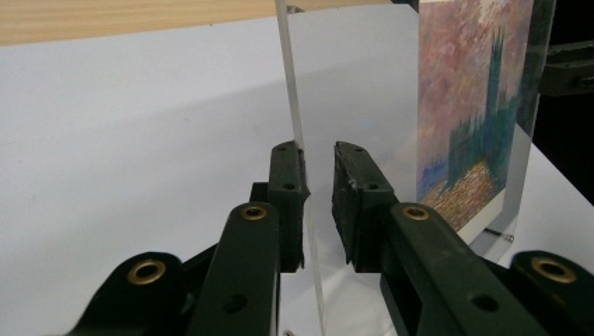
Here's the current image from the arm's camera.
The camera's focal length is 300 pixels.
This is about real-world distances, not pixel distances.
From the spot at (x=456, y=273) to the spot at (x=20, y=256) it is 23.7 cm.
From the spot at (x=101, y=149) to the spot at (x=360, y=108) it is 20.6 cm.
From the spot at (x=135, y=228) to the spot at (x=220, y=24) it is 24.8 cm.
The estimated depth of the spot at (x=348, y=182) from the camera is 9.2 cm.
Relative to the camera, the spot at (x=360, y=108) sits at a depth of 12.7 cm.
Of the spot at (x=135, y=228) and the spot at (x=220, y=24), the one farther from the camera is the spot at (x=220, y=24).
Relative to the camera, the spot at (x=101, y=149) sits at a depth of 23.2 cm.
